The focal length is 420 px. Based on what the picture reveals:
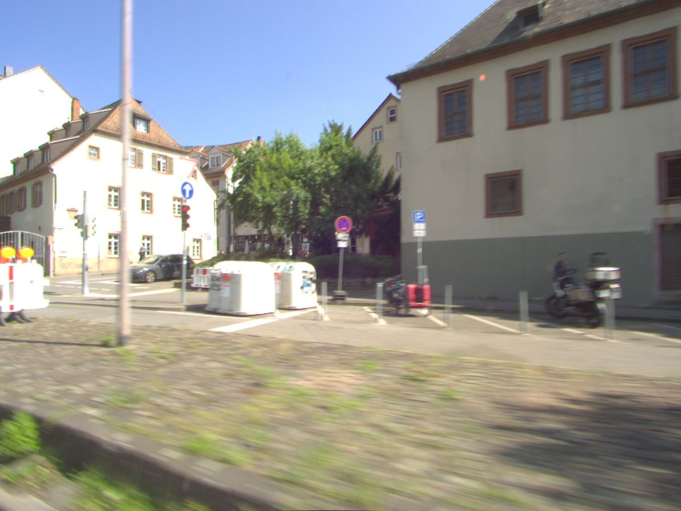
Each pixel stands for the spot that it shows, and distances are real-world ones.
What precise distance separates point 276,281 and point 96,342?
6564mm

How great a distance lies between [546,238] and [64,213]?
27.4 meters

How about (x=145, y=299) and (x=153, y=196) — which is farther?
(x=153, y=196)

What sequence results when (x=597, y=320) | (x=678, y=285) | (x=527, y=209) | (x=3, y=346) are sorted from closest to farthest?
1. (x=3, y=346)
2. (x=597, y=320)
3. (x=678, y=285)
4. (x=527, y=209)

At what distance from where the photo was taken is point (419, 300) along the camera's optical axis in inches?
513

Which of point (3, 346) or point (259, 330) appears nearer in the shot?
point (3, 346)

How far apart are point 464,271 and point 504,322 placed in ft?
19.4

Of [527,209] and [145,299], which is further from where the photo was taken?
[527,209]

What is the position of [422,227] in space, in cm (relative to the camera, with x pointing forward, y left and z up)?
(1526, -295, 98)

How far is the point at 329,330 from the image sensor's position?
987 centimetres

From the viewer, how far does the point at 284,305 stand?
13746 mm

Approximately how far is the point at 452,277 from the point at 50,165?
2566 cm

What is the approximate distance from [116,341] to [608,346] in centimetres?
897

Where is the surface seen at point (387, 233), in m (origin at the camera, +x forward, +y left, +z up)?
(21.74, -2.45, 1.07)

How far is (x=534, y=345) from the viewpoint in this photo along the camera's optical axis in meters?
8.45

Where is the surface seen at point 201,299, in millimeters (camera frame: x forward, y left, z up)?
(15249, 5145, -1570)

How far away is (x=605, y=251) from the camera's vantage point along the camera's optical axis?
49.3 feet

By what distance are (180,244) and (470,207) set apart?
23798 mm

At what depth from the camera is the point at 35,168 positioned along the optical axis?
29533mm

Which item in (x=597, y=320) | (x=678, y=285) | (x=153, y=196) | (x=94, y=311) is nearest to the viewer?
(x=597, y=320)

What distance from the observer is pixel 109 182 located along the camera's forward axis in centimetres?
2855

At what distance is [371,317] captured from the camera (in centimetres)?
1262

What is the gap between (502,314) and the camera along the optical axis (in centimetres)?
1378
